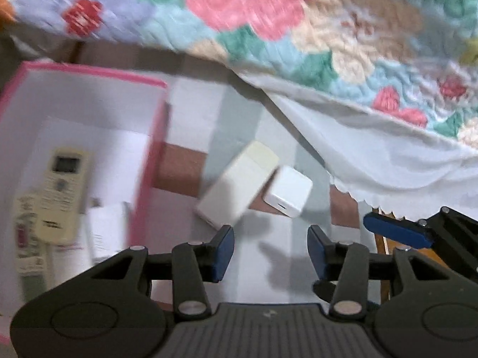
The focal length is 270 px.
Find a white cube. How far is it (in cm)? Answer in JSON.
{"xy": [287, 194], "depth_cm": 34.3}
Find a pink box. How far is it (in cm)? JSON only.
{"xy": [114, 114], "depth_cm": 29.2}
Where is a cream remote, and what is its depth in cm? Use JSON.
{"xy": [58, 205], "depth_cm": 22.0}
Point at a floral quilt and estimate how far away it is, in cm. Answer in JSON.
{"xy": [437, 41], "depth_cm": 23.1}
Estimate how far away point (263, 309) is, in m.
0.060
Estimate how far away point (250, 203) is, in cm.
34.6
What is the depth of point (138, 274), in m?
0.071
